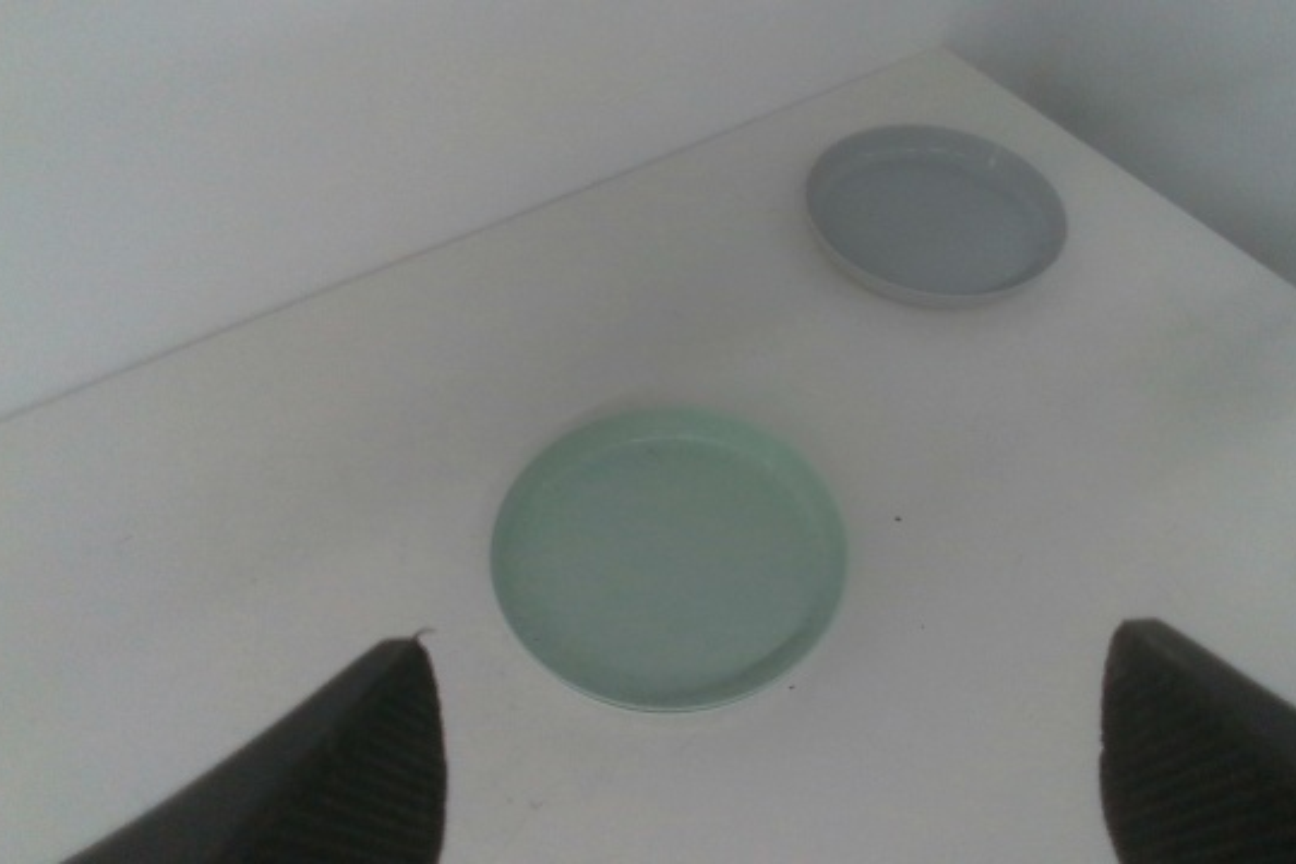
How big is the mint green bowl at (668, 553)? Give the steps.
True size ~ 18.4 cm
Edges: (493, 559), (843, 559)
Size in the image = 843 - 493 = 350 px
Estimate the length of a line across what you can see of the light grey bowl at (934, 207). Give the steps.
True size ~ 17.9 cm
Edges: (810, 216), (1064, 216)
Size in the image = 1064 - 810 = 254 px
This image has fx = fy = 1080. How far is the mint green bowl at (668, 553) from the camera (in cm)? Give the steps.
Depth = focal length * true size / size in the image = 1080 * 18.4 / 350 = 56.8 cm
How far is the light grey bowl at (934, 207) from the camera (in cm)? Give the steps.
Depth = focal length * true size / size in the image = 1080 * 17.9 / 254 = 76.1 cm
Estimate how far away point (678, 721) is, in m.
0.526
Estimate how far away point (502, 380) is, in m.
0.657
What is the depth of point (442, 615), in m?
0.555
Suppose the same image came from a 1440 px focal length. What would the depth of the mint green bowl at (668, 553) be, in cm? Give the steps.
Depth = focal length * true size / size in the image = 1440 * 18.4 / 350 = 75.7 cm
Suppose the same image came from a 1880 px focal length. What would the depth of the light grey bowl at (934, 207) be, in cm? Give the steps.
Depth = focal length * true size / size in the image = 1880 * 17.9 / 254 = 132.5 cm
